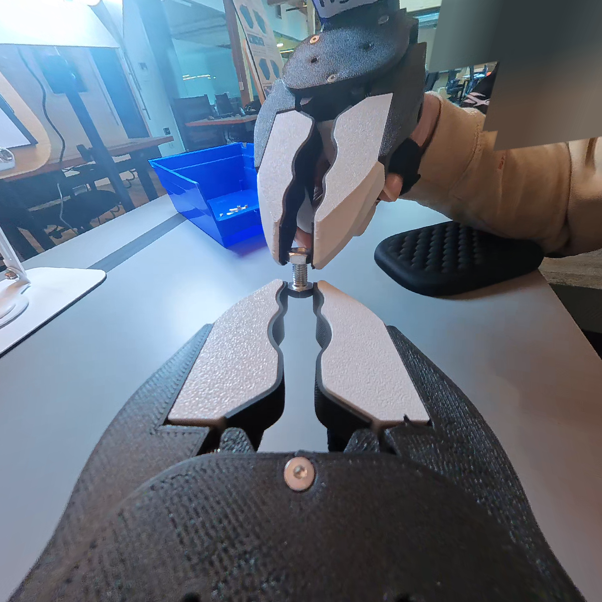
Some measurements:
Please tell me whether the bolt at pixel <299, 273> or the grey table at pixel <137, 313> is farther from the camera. The grey table
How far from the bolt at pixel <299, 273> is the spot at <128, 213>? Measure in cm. 64.6 centimeters
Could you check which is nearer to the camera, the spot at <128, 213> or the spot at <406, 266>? The spot at <406, 266>
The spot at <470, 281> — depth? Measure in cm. 26.8 centimeters
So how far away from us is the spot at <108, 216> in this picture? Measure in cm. 192.7 centimeters
